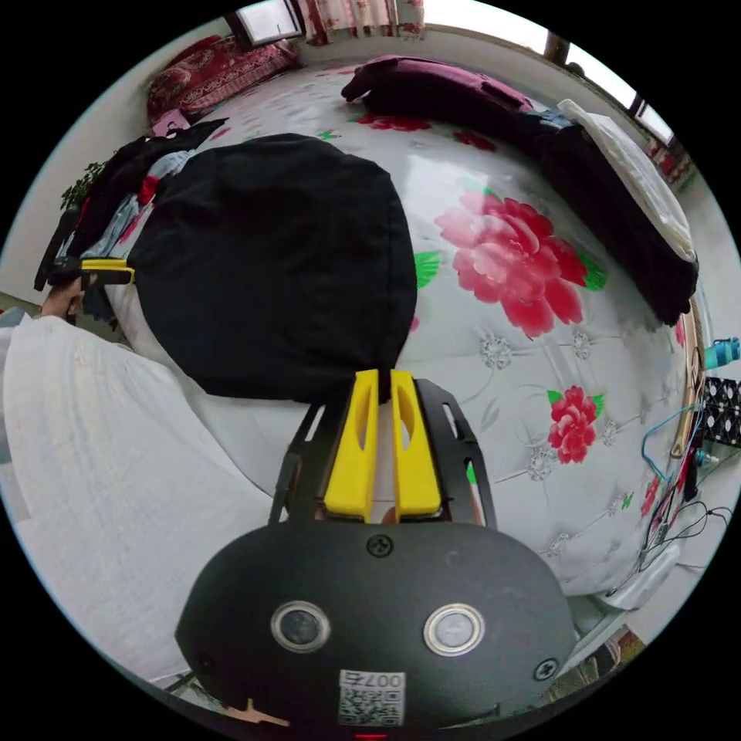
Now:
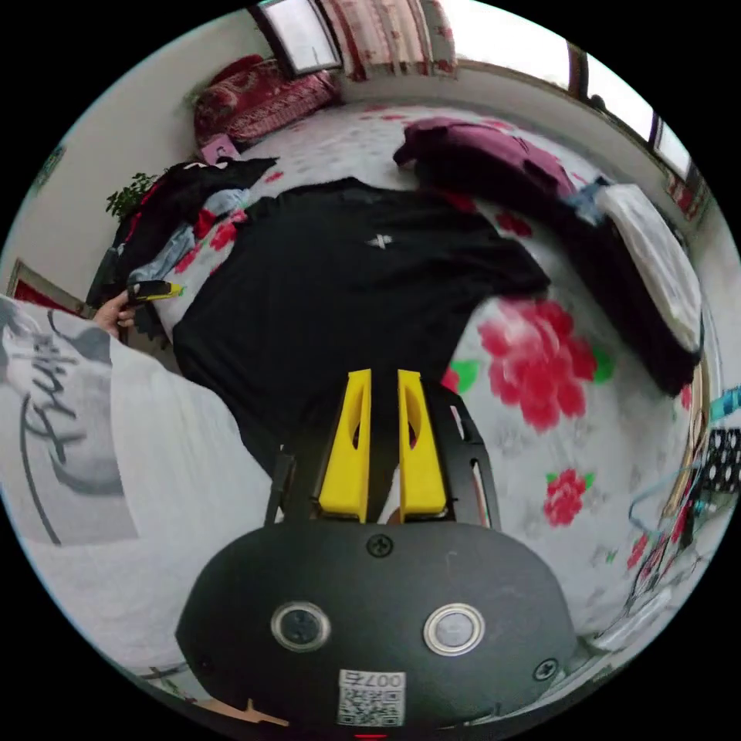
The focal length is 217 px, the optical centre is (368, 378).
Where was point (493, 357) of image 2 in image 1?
[458, 248]
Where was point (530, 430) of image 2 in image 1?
[518, 333]
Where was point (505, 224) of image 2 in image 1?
[465, 140]
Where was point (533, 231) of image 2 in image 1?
[497, 148]
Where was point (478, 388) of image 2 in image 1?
[443, 281]
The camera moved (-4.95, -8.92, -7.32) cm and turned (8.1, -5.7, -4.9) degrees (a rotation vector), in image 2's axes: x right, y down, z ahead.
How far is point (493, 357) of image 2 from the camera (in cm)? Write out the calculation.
Match in image 1: (458, 248)
Lens distortion: too large to triangulate
Depth ≈ 32.0 cm
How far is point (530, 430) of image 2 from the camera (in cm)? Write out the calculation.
Match in image 1: (518, 333)
Lens distortion: too large to triangulate
Depth ≈ 28.1 cm
